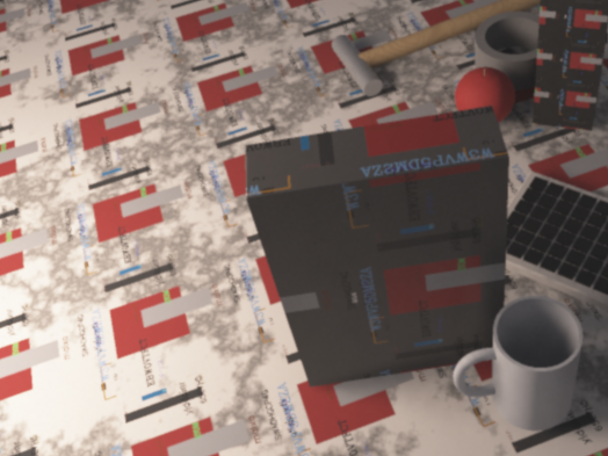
Given the box at (572, 35) and the spot at pixel (340, 342), return the one closer to the camera. Use a full sentence.

Out of the box at (572, 35) and the spot at pixel (340, 342), closest to the camera is the spot at pixel (340, 342).

Given the mug at (534, 345) and the spot at pixel (562, 122), return the one closer to the camera. Use a full sentence.

Out of the mug at (534, 345) and the spot at pixel (562, 122), closest to the camera is the mug at (534, 345).

How far off is the mug at (534, 345) from the box at (572, 35)? Use a full sentence.

distance from the box at (572, 35) to the mug at (534, 345) is roughly 34.3 centimeters

Give the depth of the spot at pixel (600, 208) relative to the camera. Use a full sentence.

The distance between the lens and the spot at pixel (600, 208) is 84.9 centimeters.

Report the depth value at the spot at pixel (390, 362). Use a full sentence.

The spot at pixel (390, 362) lies at roughly 76.9 centimeters from the camera.

